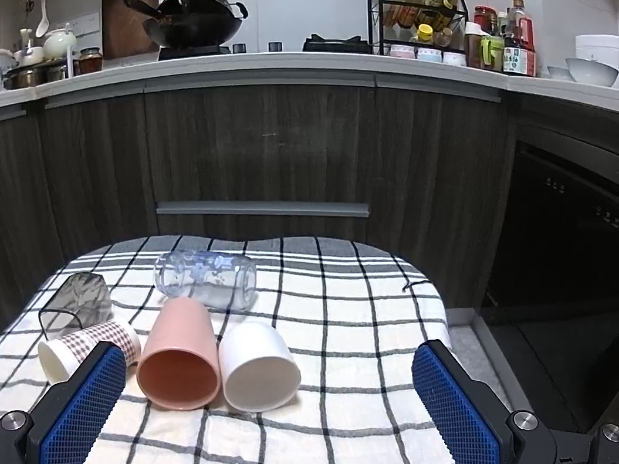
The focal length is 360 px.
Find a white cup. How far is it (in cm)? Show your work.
Pixel: (258, 367)
Edge pixels: (221, 371), (293, 360)
Apparent span = sqrt((293 - 221)^2 + (371 - 360)^2) = 73 px
Physical span ≈ 6.0 cm
Distance = focal length * physical span / apparent span = 360 * 6.0 / 73 = 29.6 cm
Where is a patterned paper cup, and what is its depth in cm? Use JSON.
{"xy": [59, 356], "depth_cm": 26.6}
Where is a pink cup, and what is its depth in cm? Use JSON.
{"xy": [180, 375], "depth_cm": 31.8}
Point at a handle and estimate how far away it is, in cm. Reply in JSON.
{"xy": [131, 2], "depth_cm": 73.7}
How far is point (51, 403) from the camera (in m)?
0.073
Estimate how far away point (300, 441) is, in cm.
27.1
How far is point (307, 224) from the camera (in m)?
0.964
